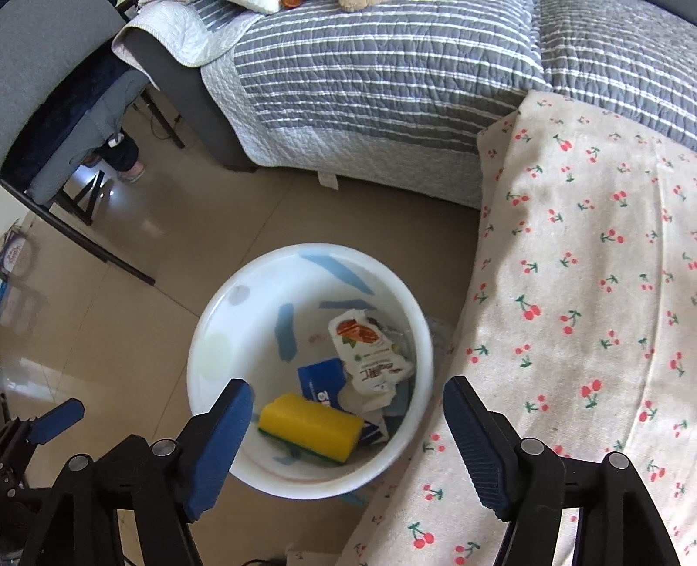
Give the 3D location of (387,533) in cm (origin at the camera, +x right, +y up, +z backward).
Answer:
(2.1, -13.5, -13.8)

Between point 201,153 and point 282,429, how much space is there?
3.241ft

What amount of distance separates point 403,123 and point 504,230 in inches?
9.67

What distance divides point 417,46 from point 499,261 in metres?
0.26

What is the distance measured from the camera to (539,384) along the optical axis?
0.15m

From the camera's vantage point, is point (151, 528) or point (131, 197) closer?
point (151, 528)

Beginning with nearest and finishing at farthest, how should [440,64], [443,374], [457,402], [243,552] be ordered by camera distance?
1. [457,402]
2. [443,374]
3. [440,64]
4. [243,552]

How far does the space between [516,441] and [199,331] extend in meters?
0.23

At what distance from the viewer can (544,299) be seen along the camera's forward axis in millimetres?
165

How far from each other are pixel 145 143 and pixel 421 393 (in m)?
1.55

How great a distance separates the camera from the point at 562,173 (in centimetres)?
18.8

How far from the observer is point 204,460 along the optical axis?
67 mm

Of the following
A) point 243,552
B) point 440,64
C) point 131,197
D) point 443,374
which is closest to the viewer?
point 443,374

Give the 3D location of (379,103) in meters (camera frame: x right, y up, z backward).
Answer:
(0.038, 0.243, -0.353)

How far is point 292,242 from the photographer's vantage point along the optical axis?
632 millimetres

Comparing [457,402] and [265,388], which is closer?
[457,402]

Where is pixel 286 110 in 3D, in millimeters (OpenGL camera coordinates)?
(-102, 295, -443)

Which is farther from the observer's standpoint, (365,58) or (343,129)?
(343,129)

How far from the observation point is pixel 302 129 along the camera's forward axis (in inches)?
18.61

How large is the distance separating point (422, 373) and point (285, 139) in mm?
480

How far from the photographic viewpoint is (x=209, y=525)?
441 mm

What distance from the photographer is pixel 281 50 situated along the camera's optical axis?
0.34 metres

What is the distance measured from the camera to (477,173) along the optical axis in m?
0.38
